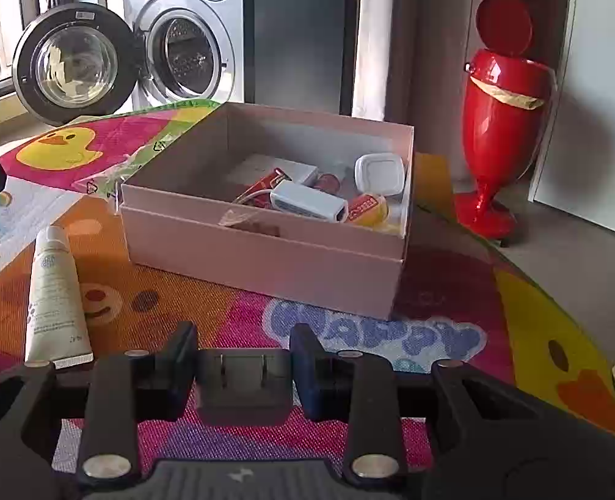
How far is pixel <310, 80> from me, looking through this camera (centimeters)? Approximately 131.0 centimeters.
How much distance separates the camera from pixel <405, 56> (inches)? Around 49.7 inches.
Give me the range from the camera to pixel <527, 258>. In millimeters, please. Approximately 1292 millimeters.
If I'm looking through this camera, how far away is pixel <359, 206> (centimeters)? Somewhere near 36.4 centimeters.
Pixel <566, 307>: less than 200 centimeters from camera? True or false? true
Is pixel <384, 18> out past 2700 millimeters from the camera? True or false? false
